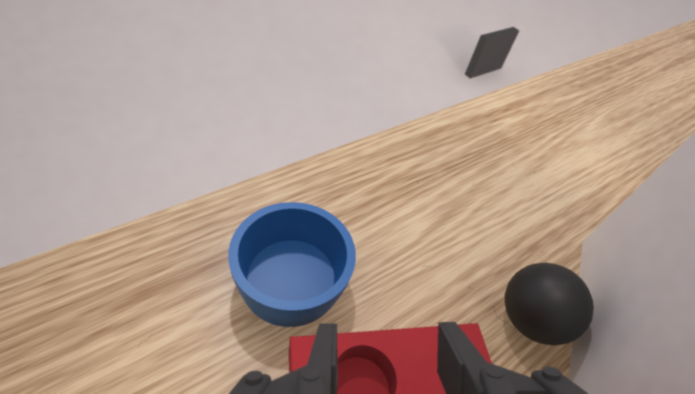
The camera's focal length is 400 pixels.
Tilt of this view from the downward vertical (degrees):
41°
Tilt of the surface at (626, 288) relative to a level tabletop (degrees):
90°
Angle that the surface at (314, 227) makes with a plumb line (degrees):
8°
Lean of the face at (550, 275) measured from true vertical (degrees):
66°
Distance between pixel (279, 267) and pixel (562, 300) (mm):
136 mm
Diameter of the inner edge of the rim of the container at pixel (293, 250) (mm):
51 mm
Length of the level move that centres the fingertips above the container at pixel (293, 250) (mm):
64 mm
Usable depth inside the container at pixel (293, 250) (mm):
24 mm
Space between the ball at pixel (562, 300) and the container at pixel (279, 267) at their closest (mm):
79 mm
